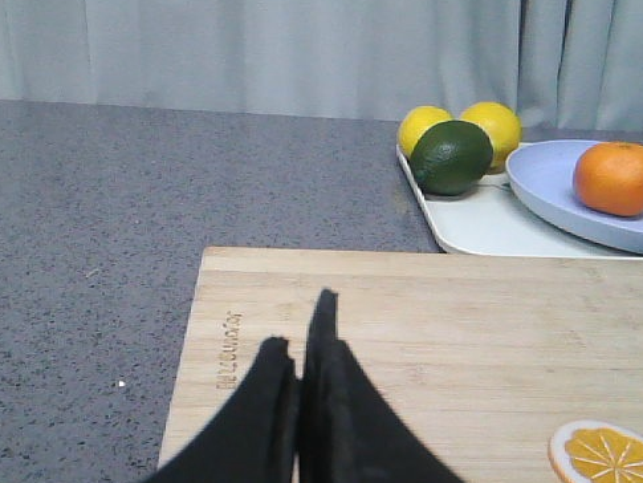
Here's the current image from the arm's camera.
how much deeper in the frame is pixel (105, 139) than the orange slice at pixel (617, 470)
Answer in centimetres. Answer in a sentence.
Pixel (105, 139) sits 39.8 centimetres further back.
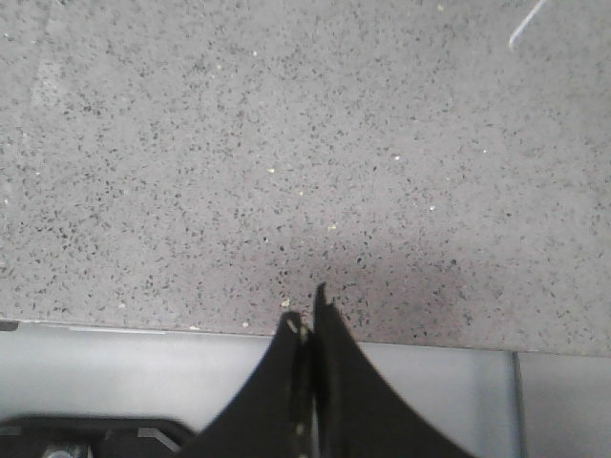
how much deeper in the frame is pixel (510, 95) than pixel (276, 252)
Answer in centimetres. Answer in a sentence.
Pixel (510, 95) sits 4.4 centimetres further back.
